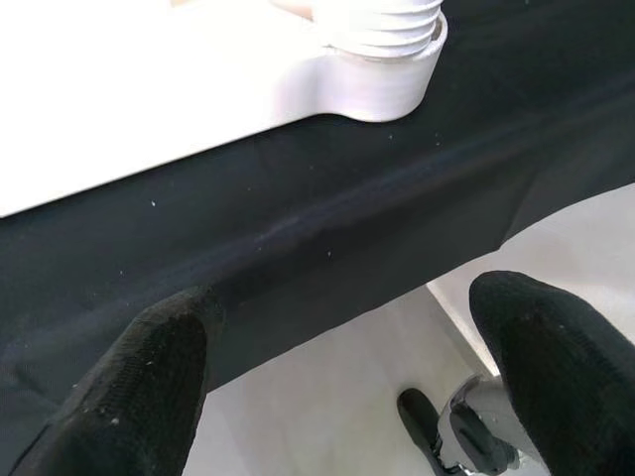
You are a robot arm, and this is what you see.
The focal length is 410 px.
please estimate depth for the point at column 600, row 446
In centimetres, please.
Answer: approx. 6.1 centimetres
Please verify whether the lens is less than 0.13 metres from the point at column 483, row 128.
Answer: no
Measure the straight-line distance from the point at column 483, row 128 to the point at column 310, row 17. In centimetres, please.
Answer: approx. 9.7 centimetres
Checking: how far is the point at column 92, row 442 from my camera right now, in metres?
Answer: approx. 0.057 metres
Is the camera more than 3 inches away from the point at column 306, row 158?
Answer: yes
